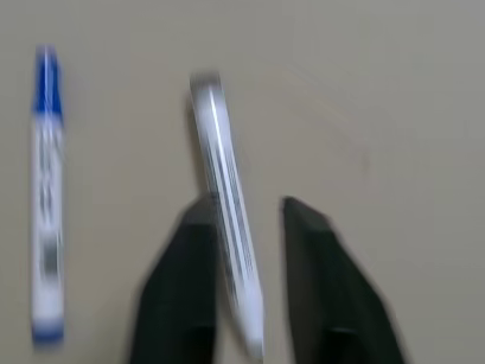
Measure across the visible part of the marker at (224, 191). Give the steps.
Physical size: about 12.9 cm
Endpoints: (203, 76), (257, 359)
Apparent size = sqrt((257 - 203)^2 + (359 - 76)^2) = 288 px
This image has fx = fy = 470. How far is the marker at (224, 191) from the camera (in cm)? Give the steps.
Distance from the camera = focal length * physical size / apparent size = 470 * 12.9 / 288 = 21.1 cm
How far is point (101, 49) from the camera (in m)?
0.228
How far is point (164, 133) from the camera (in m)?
0.217
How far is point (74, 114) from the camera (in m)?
0.226
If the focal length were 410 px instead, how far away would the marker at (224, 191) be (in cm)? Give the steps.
Distance from the camera = focal length * physical size / apparent size = 410 * 12.9 / 288 = 18.4 cm
